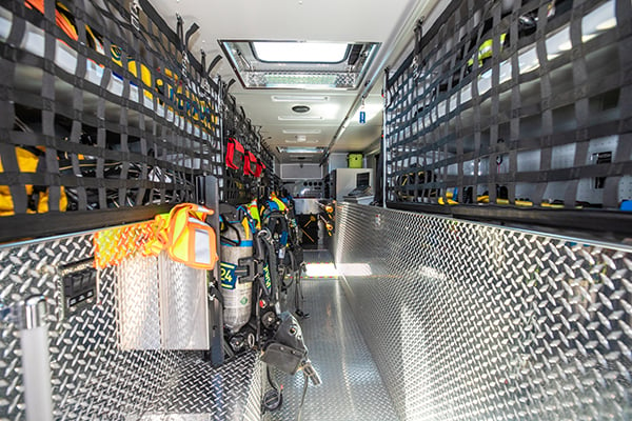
### Looking at this photo, what's the depth of the hanging hose at (x=271, y=263)?
Looks like 1.5m.

### Of the black scba backpack at (x=265, y=304) and the spot at (x=629, y=27), which sits deeper in the scene?
The black scba backpack at (x=265, y=304) is further away.

### Distance of the scba air cylinder at (x=229, y=276) from the lens?
Somewhere near 1.4m.

### Which is nearer to the camera, would you say: the spot at (x=156, y=266) or the spot at (x=626, y=14)?
The spot at (x=626, y=14), it seems.

### Can you measure the scba air cylinder at (x=229, y=276) to the hanging hose at (x=271, y=263)?
Around 0.2m, point to point.

